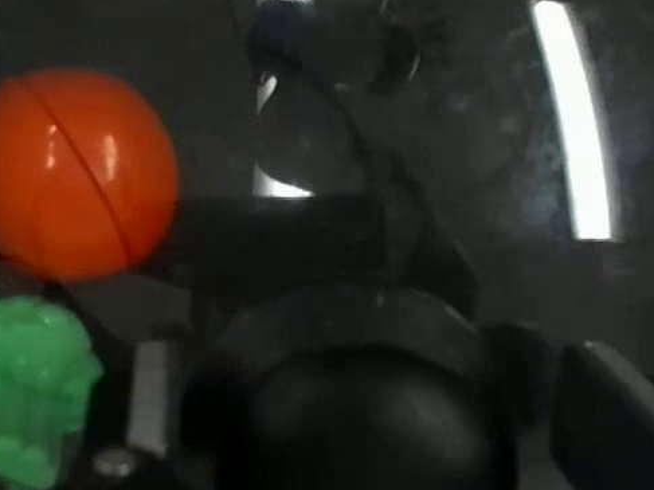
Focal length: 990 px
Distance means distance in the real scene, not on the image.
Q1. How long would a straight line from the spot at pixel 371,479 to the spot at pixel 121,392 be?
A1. 4.4 cm

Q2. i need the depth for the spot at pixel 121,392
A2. 14.3 cm

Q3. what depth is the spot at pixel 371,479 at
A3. 16.1 cm

